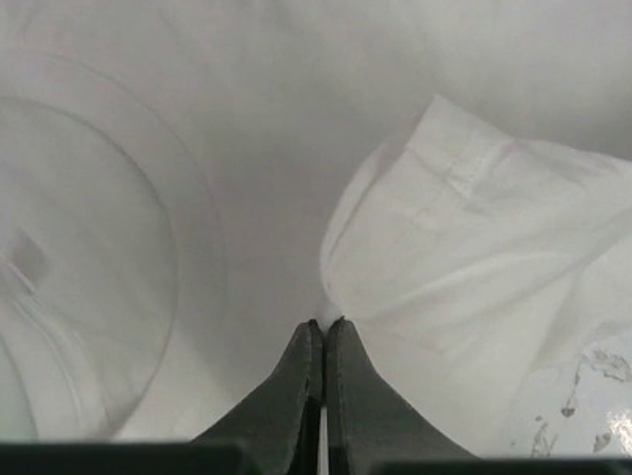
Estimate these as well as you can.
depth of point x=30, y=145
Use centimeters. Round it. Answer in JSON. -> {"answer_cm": 23}
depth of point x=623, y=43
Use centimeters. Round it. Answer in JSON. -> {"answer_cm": 25}
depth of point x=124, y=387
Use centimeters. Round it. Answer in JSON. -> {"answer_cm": 25}
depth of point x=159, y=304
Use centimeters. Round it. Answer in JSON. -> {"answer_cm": 25}
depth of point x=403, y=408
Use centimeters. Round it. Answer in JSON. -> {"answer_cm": 9}
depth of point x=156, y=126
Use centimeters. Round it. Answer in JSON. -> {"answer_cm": 24}
